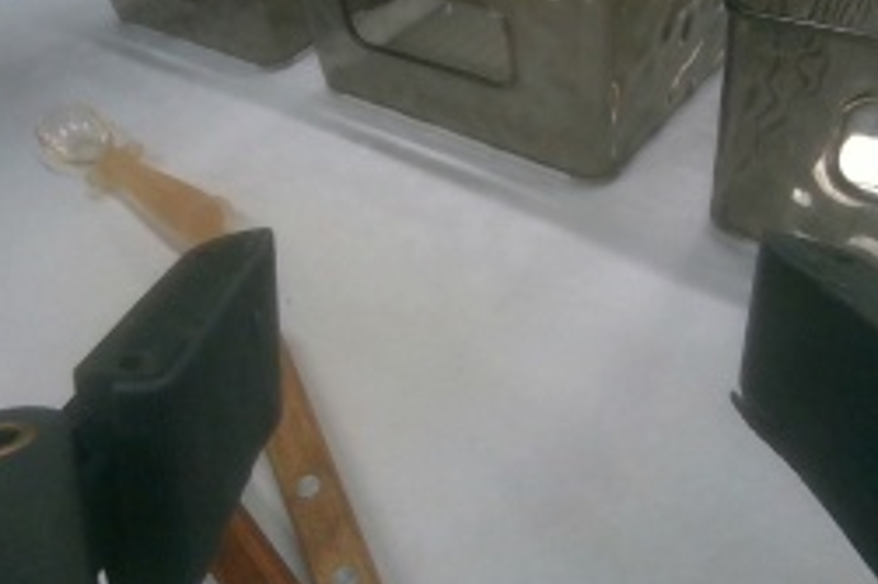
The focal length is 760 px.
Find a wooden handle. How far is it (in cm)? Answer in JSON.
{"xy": [334, 547], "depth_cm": 17.2}
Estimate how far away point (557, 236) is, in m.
0.255
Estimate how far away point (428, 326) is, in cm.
23.4
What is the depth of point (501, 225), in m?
0.263
